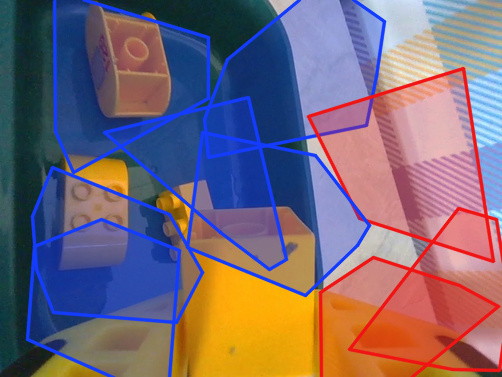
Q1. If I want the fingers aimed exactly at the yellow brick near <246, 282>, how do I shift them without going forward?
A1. Left by 0.1 centimetres, up by 2.2 centimetres

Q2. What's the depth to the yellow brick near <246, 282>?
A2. 7.1 centimetres

